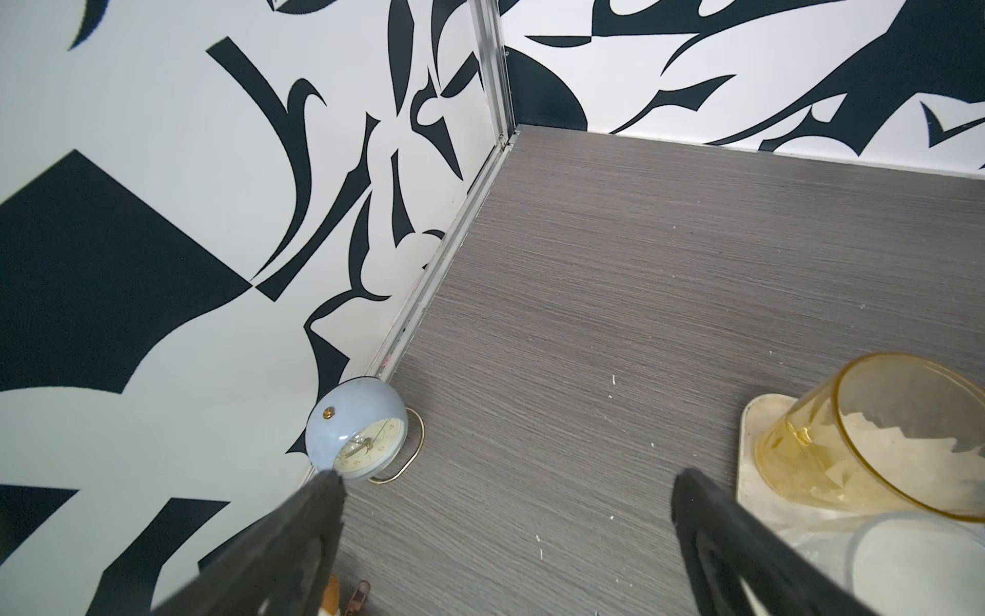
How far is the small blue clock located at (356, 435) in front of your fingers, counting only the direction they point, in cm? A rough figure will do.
15 cm
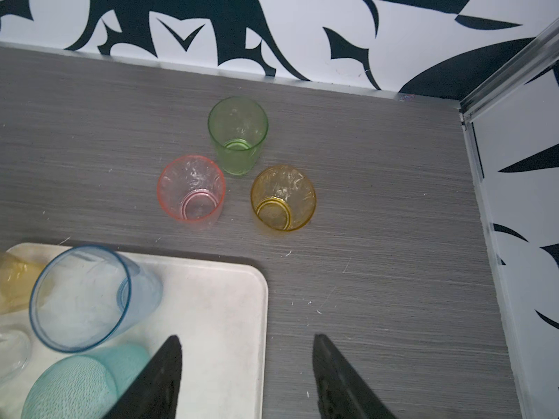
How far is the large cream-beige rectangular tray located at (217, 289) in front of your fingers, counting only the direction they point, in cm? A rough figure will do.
20 cm
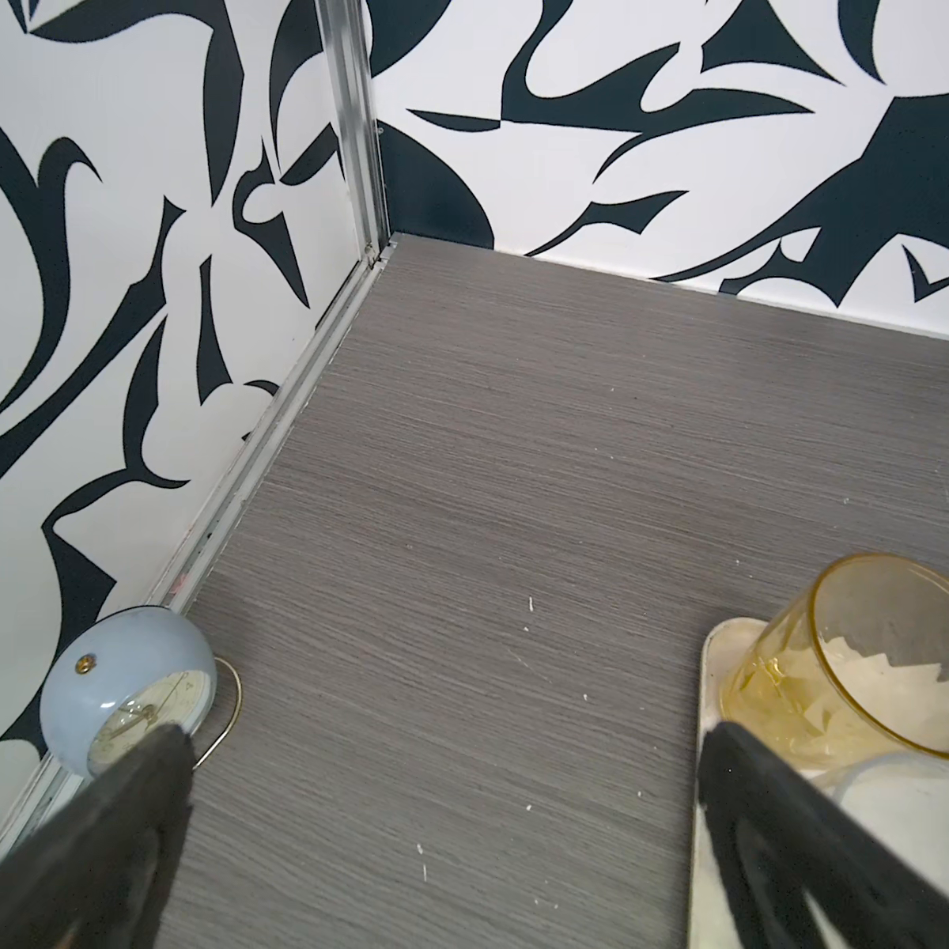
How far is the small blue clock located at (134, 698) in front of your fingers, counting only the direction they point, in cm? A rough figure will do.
14 cm
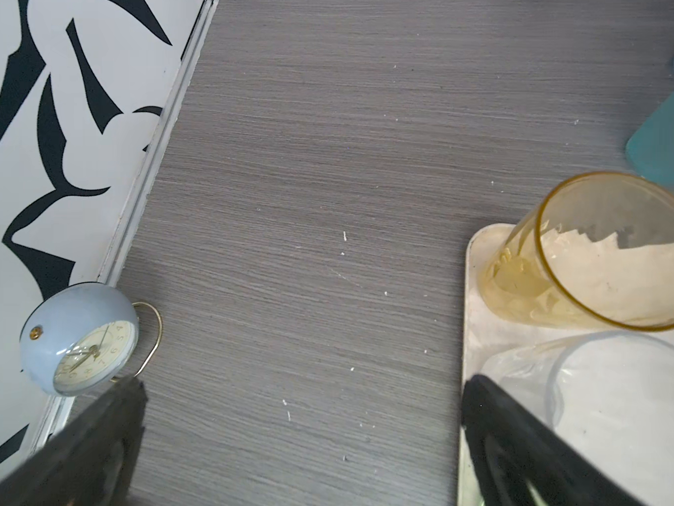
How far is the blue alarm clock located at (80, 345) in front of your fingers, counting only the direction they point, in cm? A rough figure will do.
13 cm
